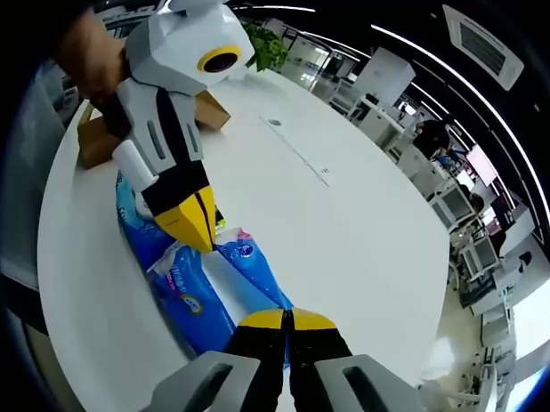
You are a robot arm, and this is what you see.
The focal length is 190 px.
**closer to camera: point (179, 333) or point (226, 107)?**
Point (179, 333) is closest.

**What's the camera depth reading for point (277, 95)? Roughly is fine.**
Its depth is about 714 millimeters.

**Out of point (260, 113) and point (188, 229), which is closer in?**
Point (188, 229), by the look of it.

**Compute the norm of the vector from point (188, 229) to point (226, 107). Roughly is fine.**
Straight line: 483 millimeters.

**Tell me how far it is between point (201, 74) and point (230, 299). Roughly is fine.**
The distance is about 152 millimeters.

